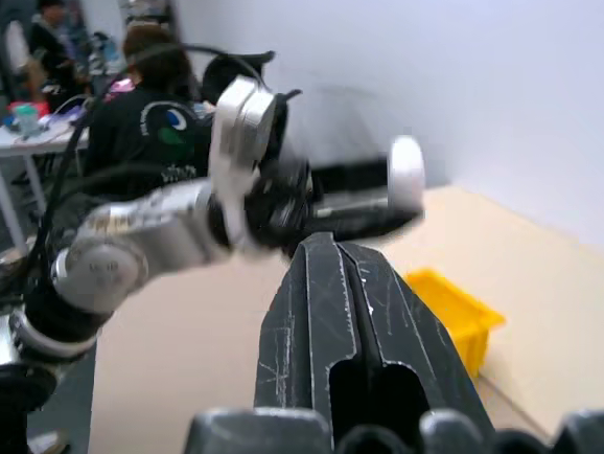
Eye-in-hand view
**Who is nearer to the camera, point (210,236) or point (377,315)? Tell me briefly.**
Point (377,315).

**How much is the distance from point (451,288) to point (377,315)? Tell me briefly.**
My estimate is 418 millimetres.

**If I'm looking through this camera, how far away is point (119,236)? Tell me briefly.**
Around 295 millimetres.

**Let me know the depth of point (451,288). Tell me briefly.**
Roughly 451 millimetres from the viewpoint.

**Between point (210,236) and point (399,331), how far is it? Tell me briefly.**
251 millimetres

